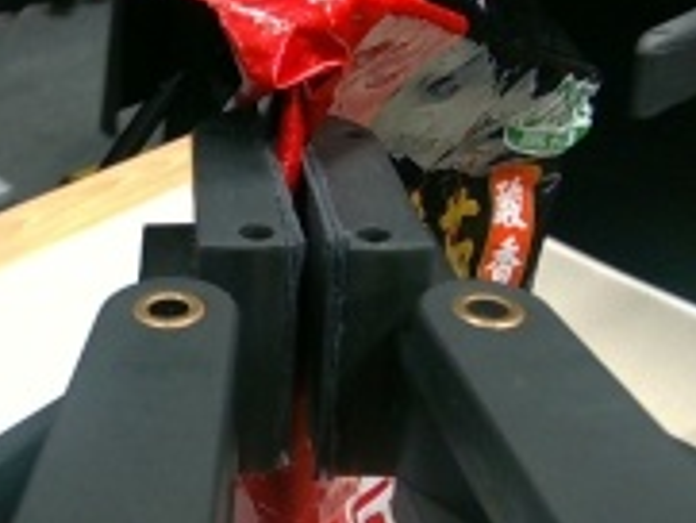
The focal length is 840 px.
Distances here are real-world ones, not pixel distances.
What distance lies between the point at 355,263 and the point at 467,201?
5.5cm

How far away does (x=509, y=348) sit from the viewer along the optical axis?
2.88 inches

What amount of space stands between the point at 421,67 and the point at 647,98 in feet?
0.557

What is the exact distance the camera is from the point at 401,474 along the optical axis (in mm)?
87

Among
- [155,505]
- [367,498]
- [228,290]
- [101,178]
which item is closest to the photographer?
[155,505]

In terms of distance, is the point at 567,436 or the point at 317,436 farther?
the point at 317,436

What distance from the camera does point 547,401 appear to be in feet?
0.217

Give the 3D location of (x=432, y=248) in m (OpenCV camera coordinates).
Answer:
(0.008, -0.001, 0.083)

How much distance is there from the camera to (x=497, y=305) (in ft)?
0.265

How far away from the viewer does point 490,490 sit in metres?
0.065

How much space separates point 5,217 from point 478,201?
491mm

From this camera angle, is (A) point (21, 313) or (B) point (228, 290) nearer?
(B) point (228, 290)

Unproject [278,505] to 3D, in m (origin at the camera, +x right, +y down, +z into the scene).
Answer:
(-0.008, 0.028, 0.097)

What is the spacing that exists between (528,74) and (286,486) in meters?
0.068

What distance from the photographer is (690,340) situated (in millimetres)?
413

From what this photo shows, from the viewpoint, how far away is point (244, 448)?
86 millimetres

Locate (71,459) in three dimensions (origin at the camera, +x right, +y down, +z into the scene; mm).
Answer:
(-19, 14, 56)

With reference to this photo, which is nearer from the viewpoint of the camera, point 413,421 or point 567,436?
point 567,436

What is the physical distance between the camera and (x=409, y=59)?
0.111m

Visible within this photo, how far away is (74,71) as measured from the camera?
2295mm

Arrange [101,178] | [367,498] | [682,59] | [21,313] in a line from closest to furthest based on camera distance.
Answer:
[367,498] < [682,59] < [21,313] < [101,178]

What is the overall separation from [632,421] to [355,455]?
3.2 centimetres
